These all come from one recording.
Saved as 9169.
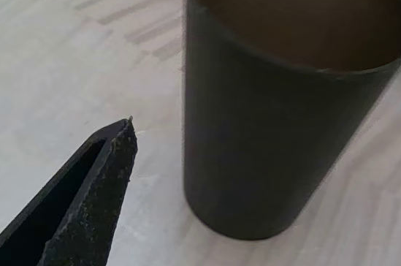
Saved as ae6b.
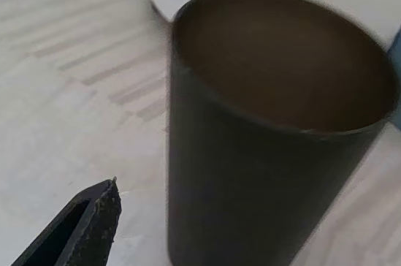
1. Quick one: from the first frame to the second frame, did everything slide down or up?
down
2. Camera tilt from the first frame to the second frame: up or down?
up
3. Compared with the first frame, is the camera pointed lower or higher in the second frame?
higher
